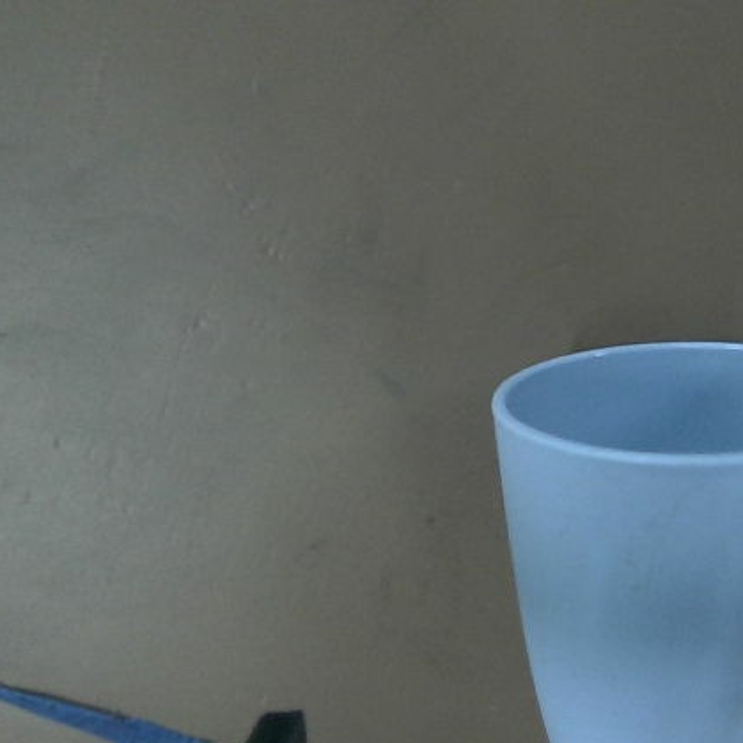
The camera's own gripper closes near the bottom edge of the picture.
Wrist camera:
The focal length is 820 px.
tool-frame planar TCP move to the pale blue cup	2 cm to the right, 5 cm up
